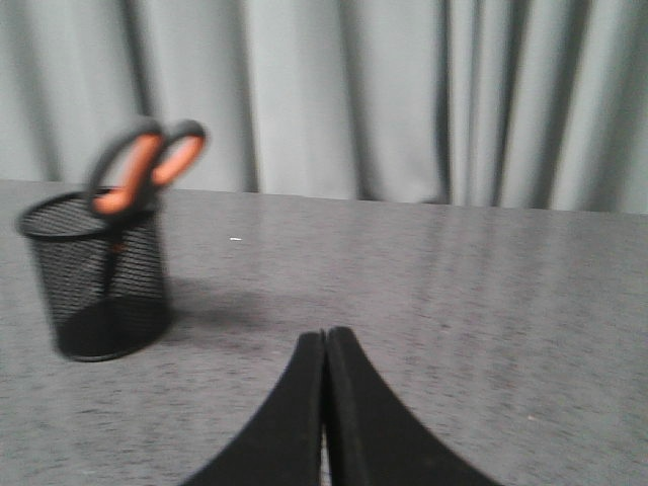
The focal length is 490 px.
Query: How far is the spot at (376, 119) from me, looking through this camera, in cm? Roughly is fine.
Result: About 63 cm
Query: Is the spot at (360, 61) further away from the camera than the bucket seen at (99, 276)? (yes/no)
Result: Yes
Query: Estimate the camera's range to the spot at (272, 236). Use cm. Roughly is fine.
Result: About 52 cm
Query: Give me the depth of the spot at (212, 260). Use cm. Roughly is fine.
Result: About 48 cm
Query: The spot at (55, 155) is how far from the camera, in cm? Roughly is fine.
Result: About 73 cm
